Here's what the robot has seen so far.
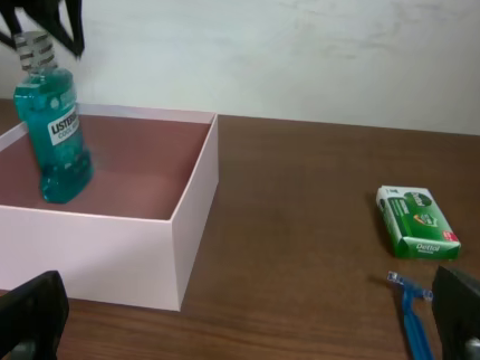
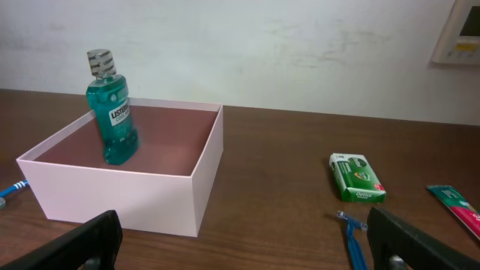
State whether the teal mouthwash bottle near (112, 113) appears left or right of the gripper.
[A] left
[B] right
[A]
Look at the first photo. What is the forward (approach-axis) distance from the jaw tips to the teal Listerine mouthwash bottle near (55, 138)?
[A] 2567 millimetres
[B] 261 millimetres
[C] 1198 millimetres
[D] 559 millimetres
[B]
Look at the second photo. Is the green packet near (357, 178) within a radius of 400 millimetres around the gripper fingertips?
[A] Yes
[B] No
[A]
